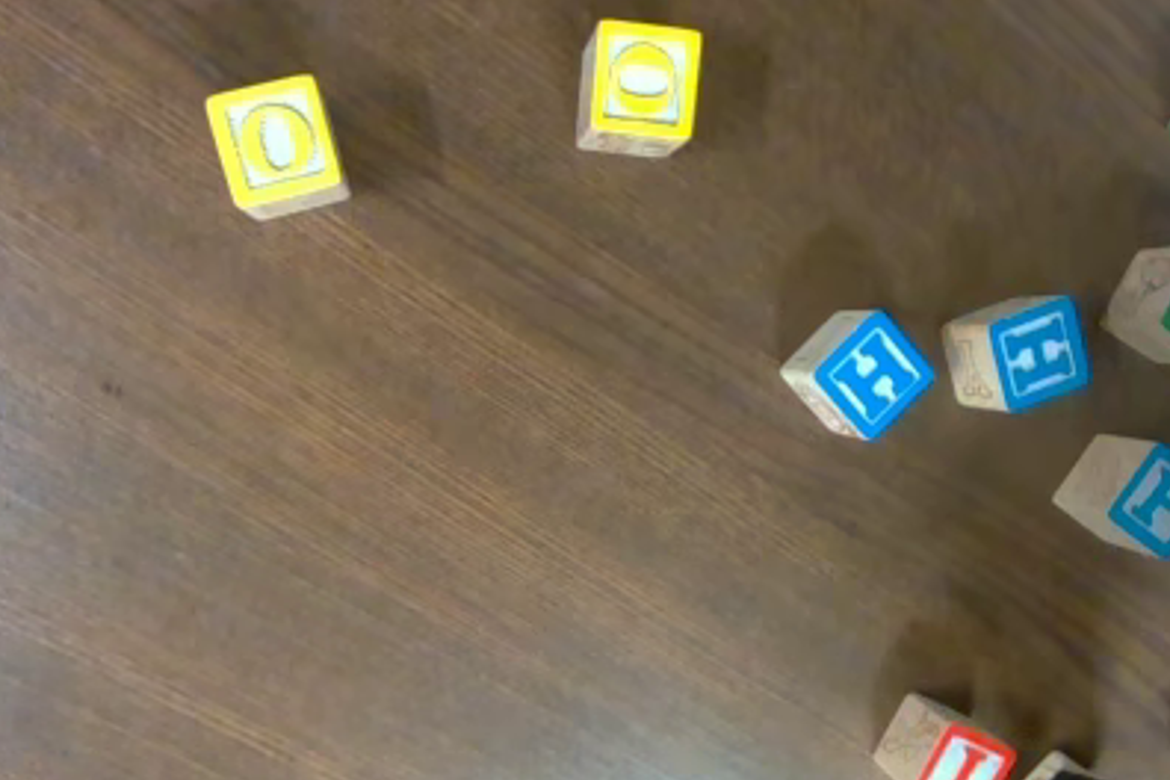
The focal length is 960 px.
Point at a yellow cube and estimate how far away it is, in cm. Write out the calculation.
Pixel: (273, 140)
Edge pixels: (224, 162), (329, 133)
Size in the image = sqrt((329 - 224)^2 + (162 - 133)^2) = 109 px
True size ≈ 3.0 cm
Depth = focal length * true size / size in the image = 960 * 3.0 / 109 = 26.4 cm
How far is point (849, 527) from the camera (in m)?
0.340
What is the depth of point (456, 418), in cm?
31.5
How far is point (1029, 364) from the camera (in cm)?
30.5
